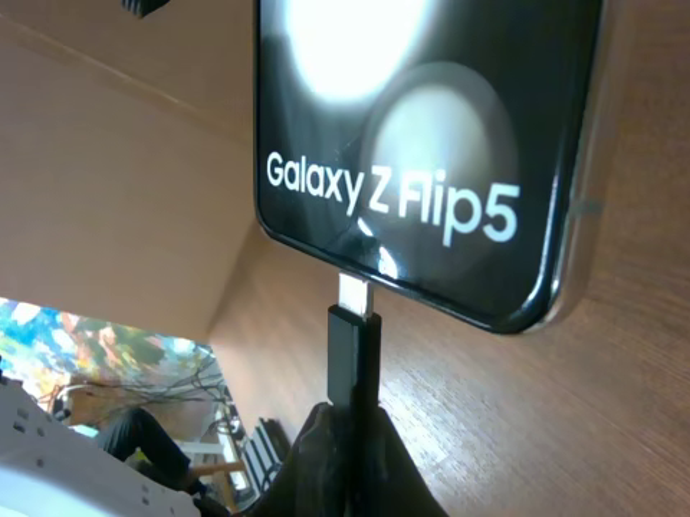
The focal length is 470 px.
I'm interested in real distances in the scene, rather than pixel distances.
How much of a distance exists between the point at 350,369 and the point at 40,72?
29.13 inches

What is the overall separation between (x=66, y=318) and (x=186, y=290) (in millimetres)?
1502

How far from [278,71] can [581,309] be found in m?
0.30

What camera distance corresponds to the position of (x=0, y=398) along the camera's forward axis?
0.882 feet

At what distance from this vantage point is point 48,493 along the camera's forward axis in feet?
0.90

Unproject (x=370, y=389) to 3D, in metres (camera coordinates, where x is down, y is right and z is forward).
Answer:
(0.025, 0.005, 0.089)

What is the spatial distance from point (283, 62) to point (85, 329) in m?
2.32

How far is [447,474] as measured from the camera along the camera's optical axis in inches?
14.49

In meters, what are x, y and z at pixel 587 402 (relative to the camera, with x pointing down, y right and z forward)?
(0.094, 0.157, 0.297)

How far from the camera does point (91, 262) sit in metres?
0.77

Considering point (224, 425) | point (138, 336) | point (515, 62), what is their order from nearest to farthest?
point (515, 62), point (138, 336), point (224, 425)

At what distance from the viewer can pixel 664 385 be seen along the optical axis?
0.868 ft

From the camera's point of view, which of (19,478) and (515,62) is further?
(19,478)

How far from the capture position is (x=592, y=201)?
4.9cm

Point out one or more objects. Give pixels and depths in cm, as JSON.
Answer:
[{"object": "charger connector", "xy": [351, 352], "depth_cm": 8.7}]

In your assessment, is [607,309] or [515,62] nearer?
[515,62]

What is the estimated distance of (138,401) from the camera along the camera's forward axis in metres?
2.31

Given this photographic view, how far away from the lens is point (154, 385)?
232.3cm
